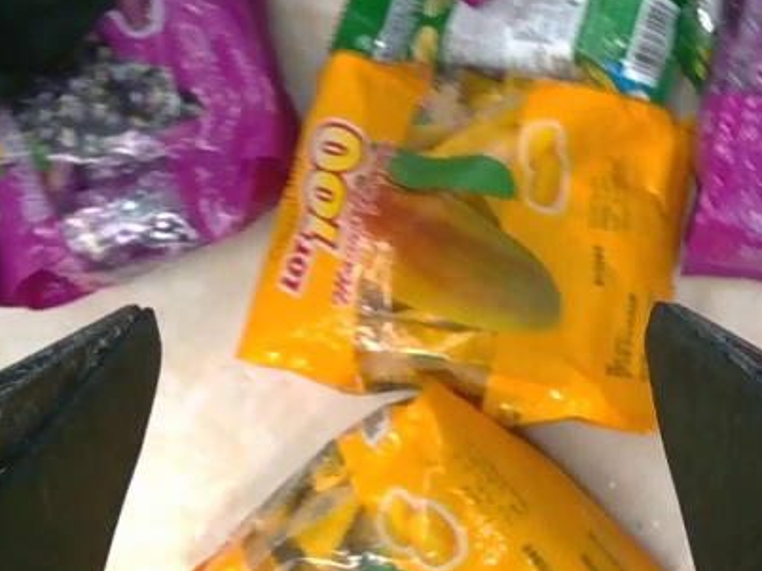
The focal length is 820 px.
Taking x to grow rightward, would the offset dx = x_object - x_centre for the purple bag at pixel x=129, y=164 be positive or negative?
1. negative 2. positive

1. negative

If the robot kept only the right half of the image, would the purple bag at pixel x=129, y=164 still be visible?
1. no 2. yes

1. no

